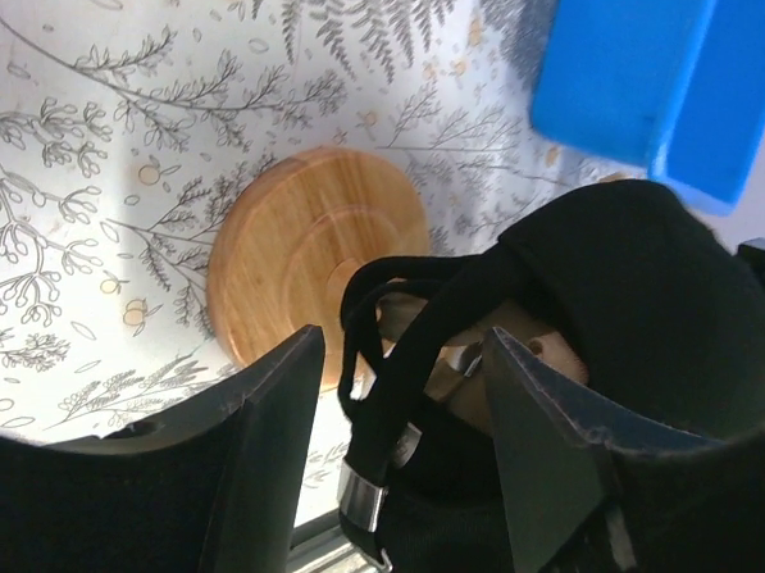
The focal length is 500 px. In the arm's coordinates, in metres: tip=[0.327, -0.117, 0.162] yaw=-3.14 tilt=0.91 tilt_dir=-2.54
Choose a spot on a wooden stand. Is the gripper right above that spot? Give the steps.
Wooden stand: pixel (331, 210)
Where the gripper would land: (180, 224)
Offset right in the image: about 0.073 m
Offset up in the image: about -0.003 m
Image right, in the arm's axes = (cos(yaw), sin(yaw)) = (cos(-3.14), sin(-3.14)) = (-1.000, -0.002)
Image up, in the arm's axes = (-sin(yaw), cos(yaw)) = (0.002, -1.000)
Move = offset right * image right + offset up * image up = 0.073 * (-1.000, -0.002) + (-0.003) * (0.002, -1.000) = (-0.073, 0.003) m
New position = tip + move = (0.327, -0.117) + (-0.073, 0.003) = (0.254, -0.114) m
Length of the move = sqrt((-0.073)^2 + 0.003^2) = 0.073 m
Lined up (within 0.02 m)? 0.073 >= 0.02, so no
